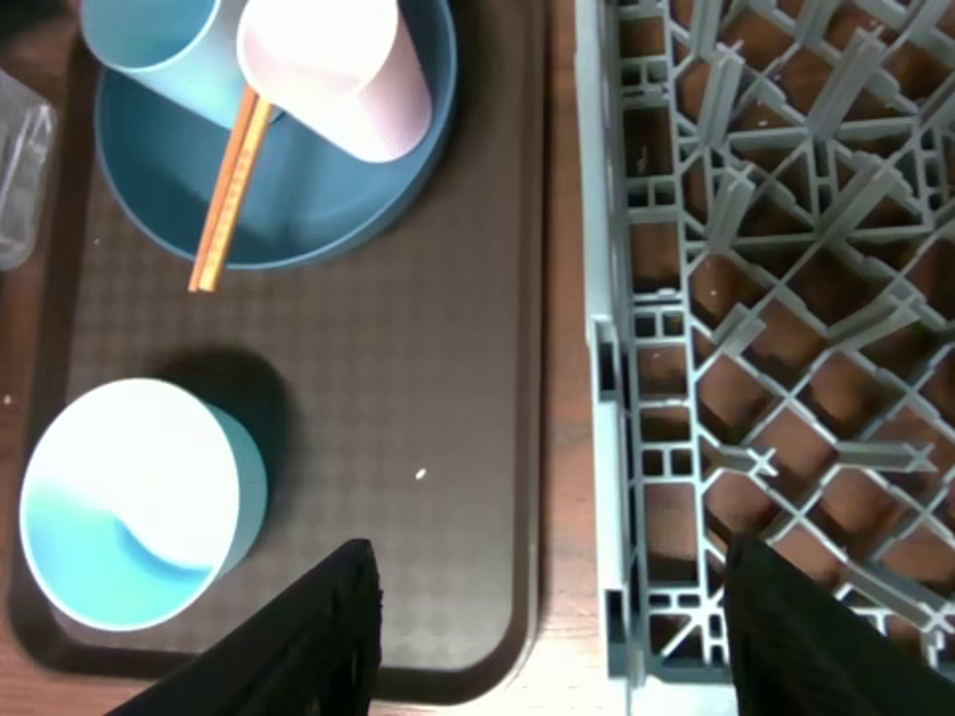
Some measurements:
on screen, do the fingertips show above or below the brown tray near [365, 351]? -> below
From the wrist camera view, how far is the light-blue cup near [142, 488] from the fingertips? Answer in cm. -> 34.4 centimetres
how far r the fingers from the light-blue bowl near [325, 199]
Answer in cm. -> 32.2 centimetres
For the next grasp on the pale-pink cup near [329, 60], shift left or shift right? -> left
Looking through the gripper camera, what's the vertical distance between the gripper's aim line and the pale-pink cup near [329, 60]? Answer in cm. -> 7.2 centimetres up
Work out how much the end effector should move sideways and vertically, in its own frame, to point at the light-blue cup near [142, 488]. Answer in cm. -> 22.1 centimetres left, 14.5 centimetres down
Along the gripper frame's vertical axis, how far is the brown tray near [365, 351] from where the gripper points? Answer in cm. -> 7.3 centimetres down
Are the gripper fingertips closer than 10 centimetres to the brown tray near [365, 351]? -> nope
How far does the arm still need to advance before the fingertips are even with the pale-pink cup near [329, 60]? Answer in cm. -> 26.5 centimetres
